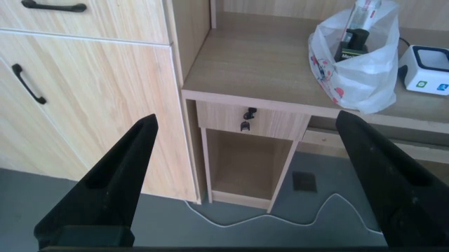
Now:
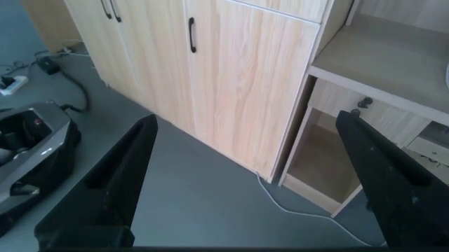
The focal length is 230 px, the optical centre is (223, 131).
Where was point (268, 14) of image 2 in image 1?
[107, 44]
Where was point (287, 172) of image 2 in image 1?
[212, 189]
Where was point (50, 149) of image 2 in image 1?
out of view
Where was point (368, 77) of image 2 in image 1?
[244, 86]
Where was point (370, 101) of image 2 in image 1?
[254, 111]
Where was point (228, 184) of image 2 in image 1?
[156, 224]
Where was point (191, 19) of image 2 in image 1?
[16, 66]
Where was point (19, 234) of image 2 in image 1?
out of view
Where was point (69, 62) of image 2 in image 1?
out of view
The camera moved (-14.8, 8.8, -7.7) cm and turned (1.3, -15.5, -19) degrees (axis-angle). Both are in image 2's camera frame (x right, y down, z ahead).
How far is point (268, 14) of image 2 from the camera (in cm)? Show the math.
In image 1: (107, 44)
Lens distortion: small
With the camera's turn undone = (107, 44) rotated by (-1.3, 15.5, 19) degrees = (207, 36)
Parallax in x = 207 - 268 = -61 px
Pixels from centre = 207 - 223 = -16 px
Depth = (focal length × move right - pixels from centre × move ahead) / parallax = (230 × (-14.8) - (-16) × (-7.7)) / (-61) = (-3404 - 123.2) / (-61) = -3527.2 / (-61) = 57.8 cm
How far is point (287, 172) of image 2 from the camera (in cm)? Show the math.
In image 1: (212, 189)
Lens distortion: small
With the camera's turn undone = (212, 189) rotated by (-1.3, 15.5, 19) degrees = (254, 199)
Parallax in x = 254 - 287 = -33 px
Pixels from centre = 254 - 223 = 31 px
Depth = (focal length × move right - pixels from centre × move ahead) / parallax = (230 × (-14.8) - 31 × (-7.7)) / (-33) = (-3404 - (-238.7)) / (-33) = -3165.3 / (-33) = 95.9 cm
